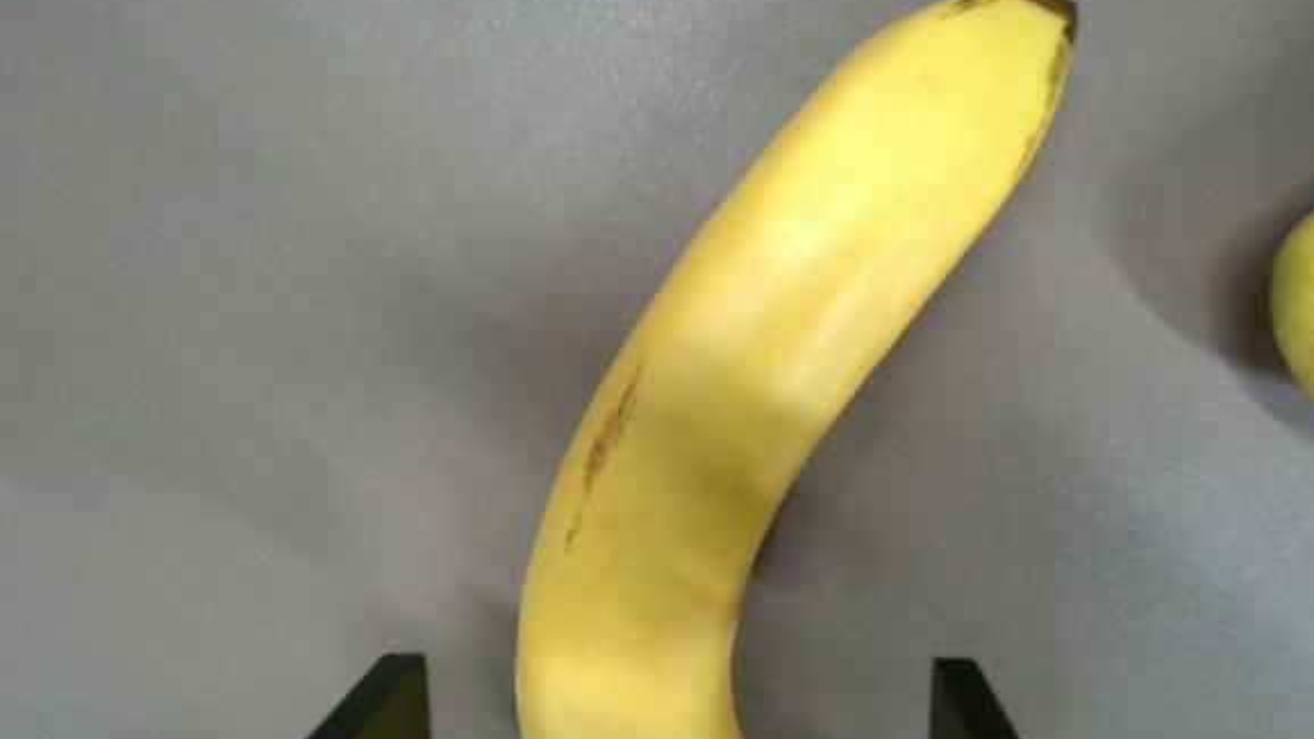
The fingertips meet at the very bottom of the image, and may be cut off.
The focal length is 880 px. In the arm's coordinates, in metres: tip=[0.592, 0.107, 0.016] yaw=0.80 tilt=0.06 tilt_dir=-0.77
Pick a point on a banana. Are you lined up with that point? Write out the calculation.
Banana: at (887, 173)
Going straight down, the gripper lands at: (679, 709)
Offset right in the picture ≈ 0.035 m
Offset up in the picture ≈ 0.096 m
Picture right, in the arm's axes = (cos(yaw), sin(yaw)) = (cos(0.80), sin(0.80)) = (0.697, 0.717)
Picture up, in the arm's axes = (-sin(yaw), cos(yaw)) = (-0.717, 0.697)
Move = offset right × picture right + offset up × picture up = 0.035 × (0.697, 0.717) + 0.096 × (-0.717, 0.697) = (-0.044, 0.092) m
Target = tip + move = (0.592, 0.107) + (-0.044, 0.092) = (0.548, 0.199) m
Distance to move = √((-0.044)² + 0.092²) = 0.102 m
Lined up (within 0.02 m)? 0.102 ≥ 0.02, so no
